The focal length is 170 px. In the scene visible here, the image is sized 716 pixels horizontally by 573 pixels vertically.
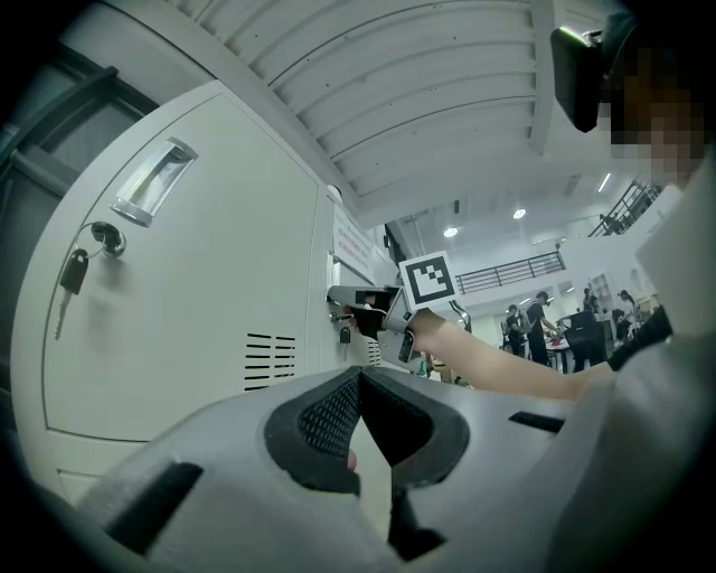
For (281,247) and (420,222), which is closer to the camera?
(281,247)

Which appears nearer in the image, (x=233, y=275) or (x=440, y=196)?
(x=233, y=275)

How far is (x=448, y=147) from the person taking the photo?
108.4 cm

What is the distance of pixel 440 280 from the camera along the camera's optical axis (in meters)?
0.193

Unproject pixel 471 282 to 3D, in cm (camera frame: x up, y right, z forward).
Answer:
(5.5, 418.5, 558.5)

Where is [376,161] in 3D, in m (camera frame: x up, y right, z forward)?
(1.051, 0.154, 1.261)

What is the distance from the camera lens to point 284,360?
184 mm

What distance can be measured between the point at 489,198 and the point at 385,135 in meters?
4.546

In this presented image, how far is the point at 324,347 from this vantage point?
25.5 centimetres

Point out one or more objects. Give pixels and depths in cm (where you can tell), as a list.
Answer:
- vent (269, 358): 16.6 cm
- handle (145, 195)

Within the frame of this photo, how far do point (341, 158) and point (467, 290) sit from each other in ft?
20.233

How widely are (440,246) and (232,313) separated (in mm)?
6629

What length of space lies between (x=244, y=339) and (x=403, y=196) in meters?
1.583

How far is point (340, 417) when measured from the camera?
0.072 metres

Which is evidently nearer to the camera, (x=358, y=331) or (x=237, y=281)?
(x=237, y=281)

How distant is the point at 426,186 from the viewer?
1.328 m

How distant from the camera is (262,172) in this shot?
8.03 inches

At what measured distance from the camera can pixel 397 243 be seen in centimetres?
537.2
